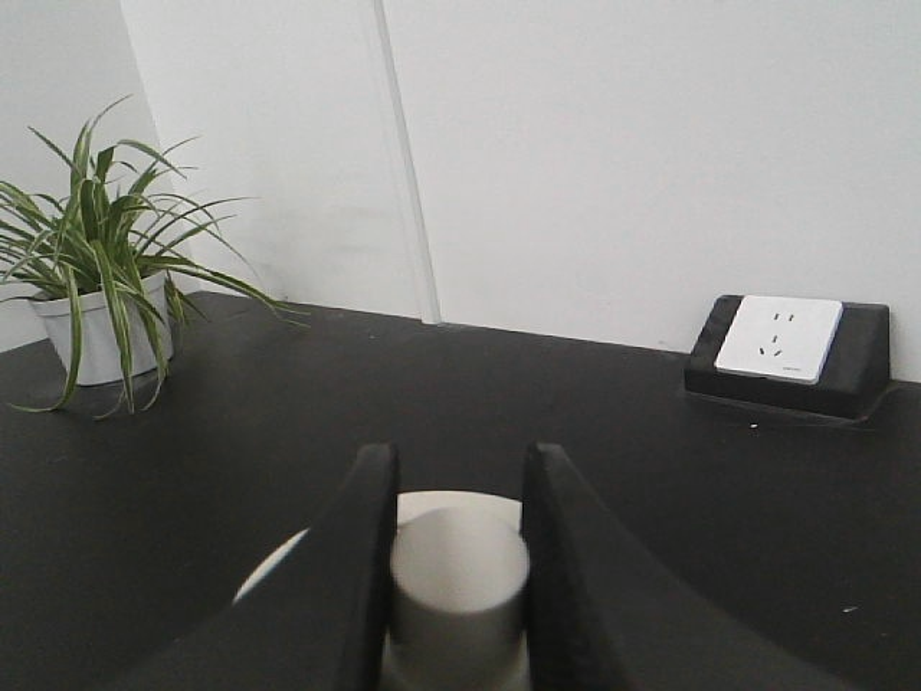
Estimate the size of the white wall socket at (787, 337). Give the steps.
Real size ≈ 8.5 cm
Opposite edges: (729, 329), (830, 343)
Size in the image = √((830 - 729)² + (343 - 329)²) = 102 px
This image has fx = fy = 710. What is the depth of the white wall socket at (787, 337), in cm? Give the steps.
Depth = focal length · real size / size in the image = 710 · 8.5 / 102 = 59.2 cm
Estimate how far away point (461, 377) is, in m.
0.798
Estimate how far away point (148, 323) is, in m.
0.950
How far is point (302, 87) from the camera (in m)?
1.076
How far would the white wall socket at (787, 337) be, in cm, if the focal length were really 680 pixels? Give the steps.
Depth = focal length · real size / size in the image = 680 · 8.5 / 102 = 56.7 cm
